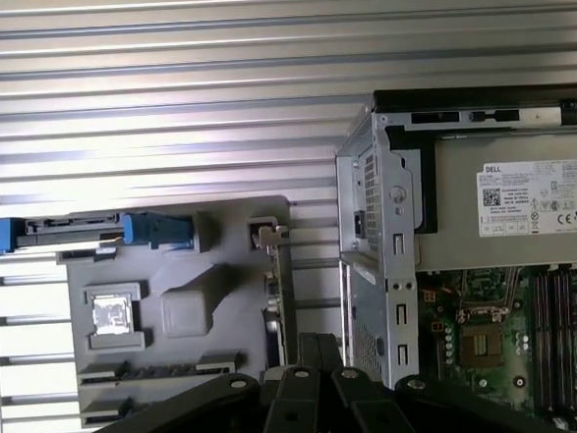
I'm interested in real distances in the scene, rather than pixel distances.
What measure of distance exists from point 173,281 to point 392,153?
0.822 feet

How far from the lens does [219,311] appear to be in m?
0.370

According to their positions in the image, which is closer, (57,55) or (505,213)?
(505,213)

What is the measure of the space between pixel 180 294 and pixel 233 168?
0.172m

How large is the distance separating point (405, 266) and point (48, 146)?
35.6cm

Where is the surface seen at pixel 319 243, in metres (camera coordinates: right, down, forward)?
(0.031, 0.027, 0.380)

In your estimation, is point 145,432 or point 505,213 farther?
point 505,213

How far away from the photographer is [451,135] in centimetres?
22.1

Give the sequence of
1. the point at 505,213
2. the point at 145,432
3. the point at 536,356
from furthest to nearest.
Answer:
the point at 536,356
the point at 505,213
the point at 145,432

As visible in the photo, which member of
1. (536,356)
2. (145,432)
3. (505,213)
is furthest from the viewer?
(536,356)

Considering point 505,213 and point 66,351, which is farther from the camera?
point 66,351

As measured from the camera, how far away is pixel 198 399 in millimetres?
97

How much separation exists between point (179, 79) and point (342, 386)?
34.9cm

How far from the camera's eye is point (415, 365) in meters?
0.207

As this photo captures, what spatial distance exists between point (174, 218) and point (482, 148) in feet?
0.714

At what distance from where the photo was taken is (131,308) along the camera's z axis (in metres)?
0.361

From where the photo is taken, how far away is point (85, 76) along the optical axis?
379 millimetres

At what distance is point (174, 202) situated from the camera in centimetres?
37.8

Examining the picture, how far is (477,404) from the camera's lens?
94 millimetres

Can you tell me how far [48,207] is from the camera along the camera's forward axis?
37.8 centimetres

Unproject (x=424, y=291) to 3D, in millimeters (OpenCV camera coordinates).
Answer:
(126, 69, 358)

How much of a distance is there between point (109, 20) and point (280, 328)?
33.5 centimetres

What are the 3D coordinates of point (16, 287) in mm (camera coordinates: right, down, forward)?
(-267, 70, 376)
